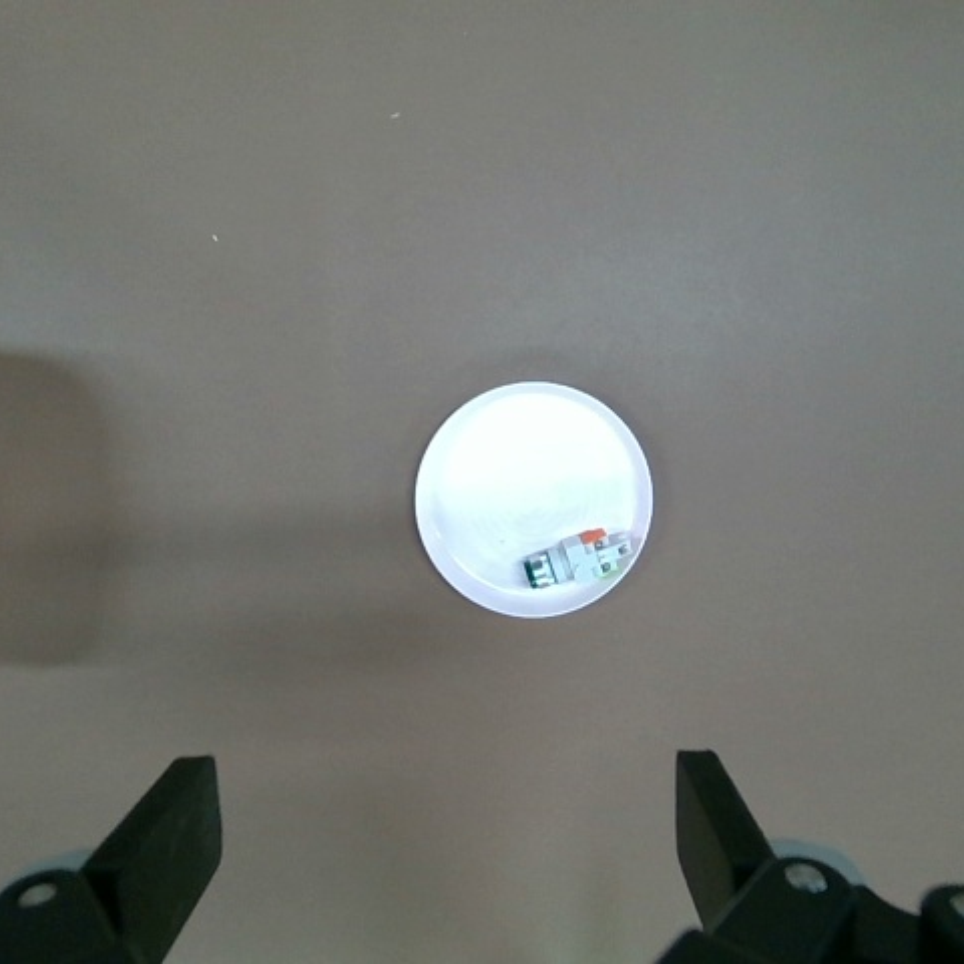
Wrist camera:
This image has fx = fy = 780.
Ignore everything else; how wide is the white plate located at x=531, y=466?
18.5 centimetres
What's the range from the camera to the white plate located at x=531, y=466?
61.5 centimetres
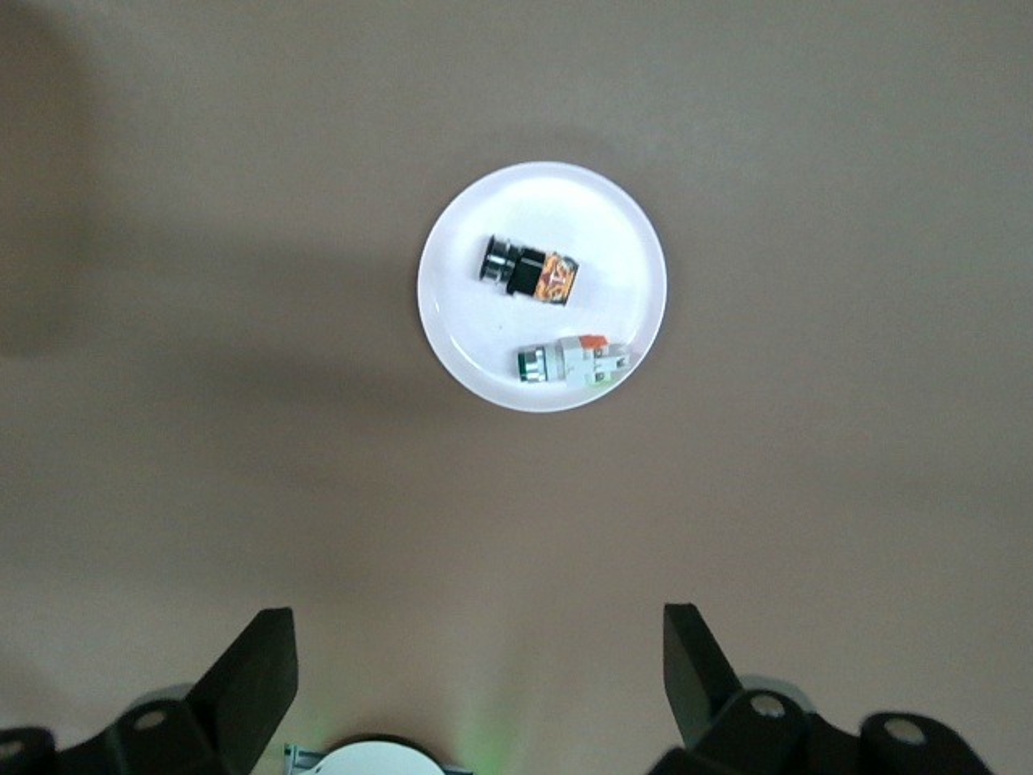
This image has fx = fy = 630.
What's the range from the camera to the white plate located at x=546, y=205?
45.4 centimetres
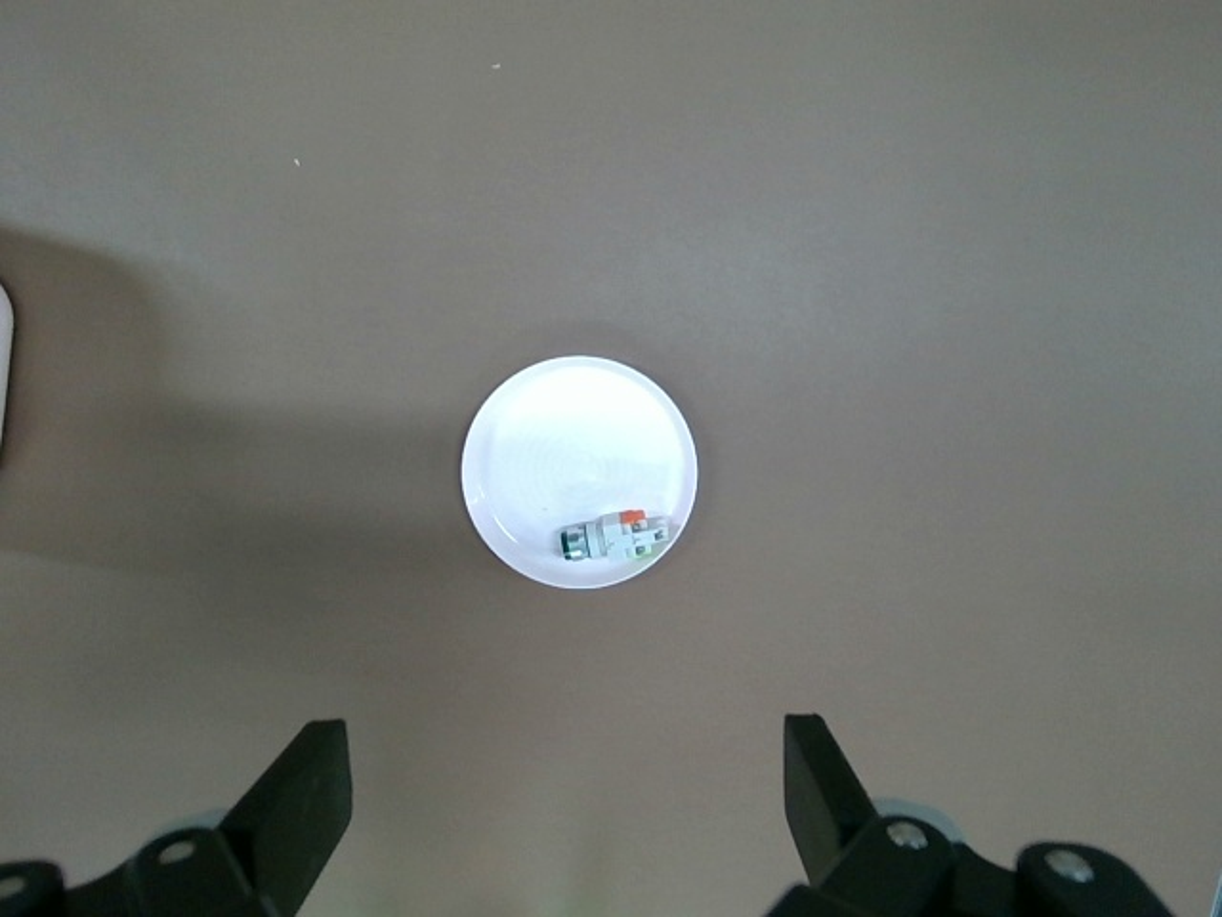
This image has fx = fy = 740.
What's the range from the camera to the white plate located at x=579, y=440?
58.8 centimetres
